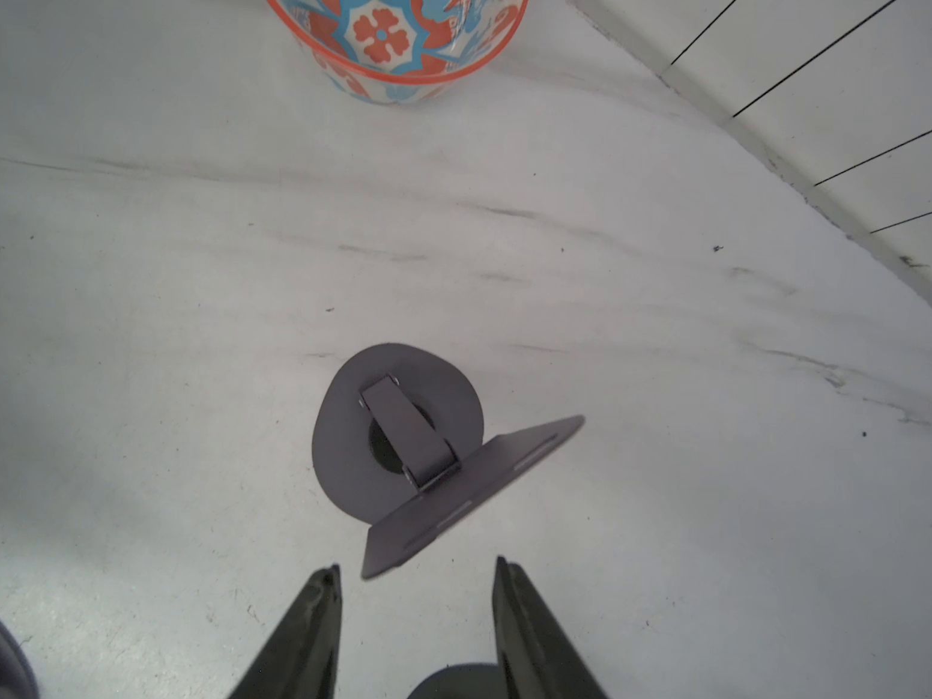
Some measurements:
Along its own axes, the gripper should go toward the patterned bowl seen at 392,51 by 1.3 centimetres to the left and 12.8 centimetres up.
In the gripper's forward direction, the gap from the tips to the patterned bowl seen at 392,51 measures 19.1 centimetres.
